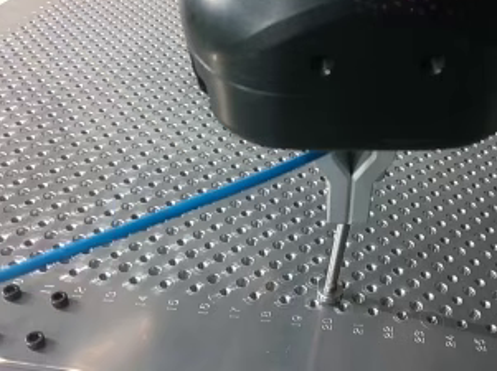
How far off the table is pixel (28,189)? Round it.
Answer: Its height is 0 inches.
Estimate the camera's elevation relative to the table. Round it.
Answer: The camera is at 11 inches.
